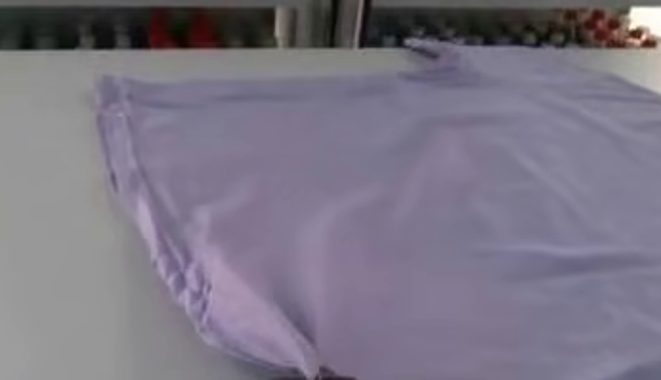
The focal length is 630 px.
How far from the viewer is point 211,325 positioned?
0.304 meters

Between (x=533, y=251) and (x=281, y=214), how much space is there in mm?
158

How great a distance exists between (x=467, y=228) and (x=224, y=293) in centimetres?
17.4

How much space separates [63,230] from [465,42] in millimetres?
1243

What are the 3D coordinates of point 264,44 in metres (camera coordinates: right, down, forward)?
(-0.141, -0.301, 1.334)

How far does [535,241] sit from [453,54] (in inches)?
12.69

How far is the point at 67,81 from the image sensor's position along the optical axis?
544mm

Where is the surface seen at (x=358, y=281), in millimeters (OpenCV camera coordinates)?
(15, 53, 360)

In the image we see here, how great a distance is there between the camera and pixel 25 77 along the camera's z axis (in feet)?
1.779

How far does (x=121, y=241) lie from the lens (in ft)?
1.202

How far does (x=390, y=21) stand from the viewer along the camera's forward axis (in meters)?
1.454

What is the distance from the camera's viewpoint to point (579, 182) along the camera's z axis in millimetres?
489

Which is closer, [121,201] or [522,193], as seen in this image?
[121,201]

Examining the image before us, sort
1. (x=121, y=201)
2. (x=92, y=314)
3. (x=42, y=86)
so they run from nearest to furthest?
(x=92, y=314)
(x=121, y=201)
(x=42, y=86)

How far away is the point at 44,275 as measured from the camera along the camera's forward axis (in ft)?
1.086

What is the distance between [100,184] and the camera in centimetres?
41.5

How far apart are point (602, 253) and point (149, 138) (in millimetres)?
322

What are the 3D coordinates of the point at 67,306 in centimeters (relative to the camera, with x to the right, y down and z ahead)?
(-13.8, 6.1, 31.5)

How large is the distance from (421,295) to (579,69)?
0.452 meters

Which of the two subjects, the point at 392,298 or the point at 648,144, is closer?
the point at 392,298

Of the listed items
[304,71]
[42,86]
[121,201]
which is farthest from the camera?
[304,71]

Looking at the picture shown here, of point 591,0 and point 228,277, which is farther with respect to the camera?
point 591,0

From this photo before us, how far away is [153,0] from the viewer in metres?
1.091
